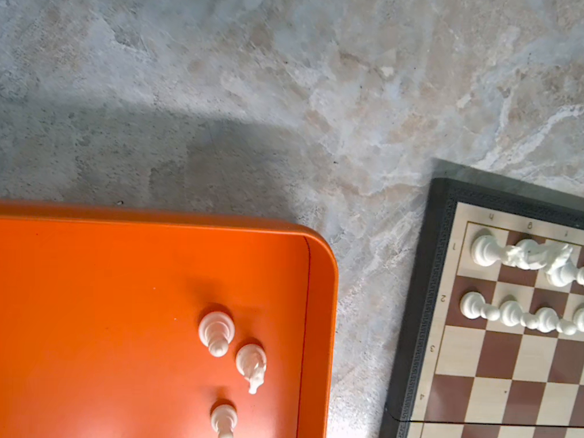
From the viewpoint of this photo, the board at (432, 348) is 23.7 cm away.
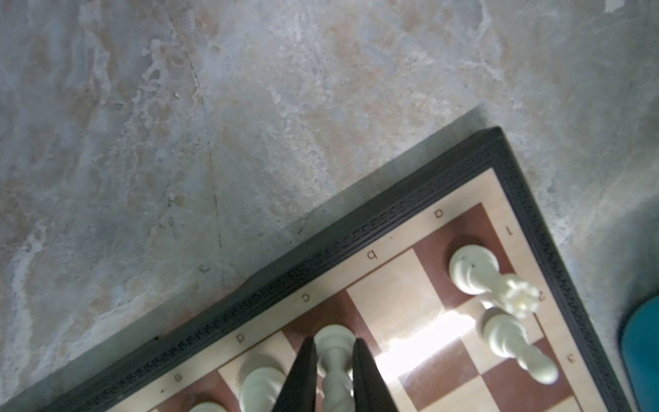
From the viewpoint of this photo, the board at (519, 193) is 9.9 cm away.
